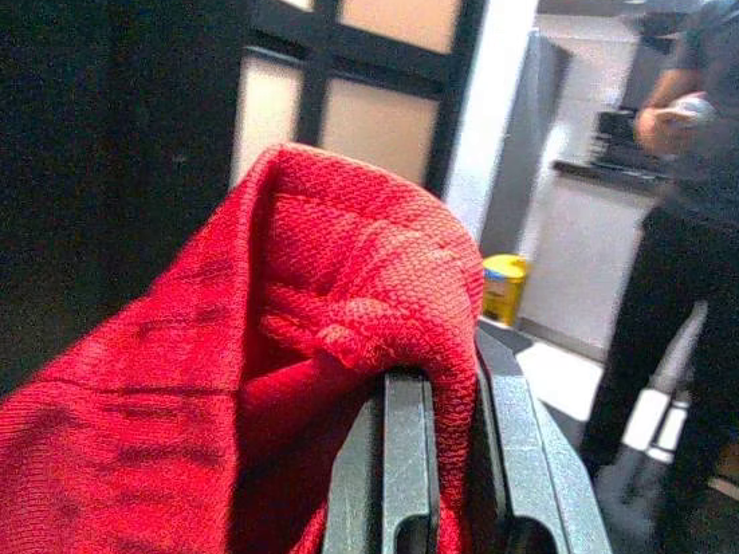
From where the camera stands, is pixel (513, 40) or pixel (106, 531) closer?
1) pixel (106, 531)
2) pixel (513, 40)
1
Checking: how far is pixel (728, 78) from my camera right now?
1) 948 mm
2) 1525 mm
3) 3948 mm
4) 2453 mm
1
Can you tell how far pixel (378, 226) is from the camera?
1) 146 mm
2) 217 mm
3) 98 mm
3
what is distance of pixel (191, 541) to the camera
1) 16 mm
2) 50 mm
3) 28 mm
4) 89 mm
4
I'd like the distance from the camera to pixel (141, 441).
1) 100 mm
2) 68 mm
1
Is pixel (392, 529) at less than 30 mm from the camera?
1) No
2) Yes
1
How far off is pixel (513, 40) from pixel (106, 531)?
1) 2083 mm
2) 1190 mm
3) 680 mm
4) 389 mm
2
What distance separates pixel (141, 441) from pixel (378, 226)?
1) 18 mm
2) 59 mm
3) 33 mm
2
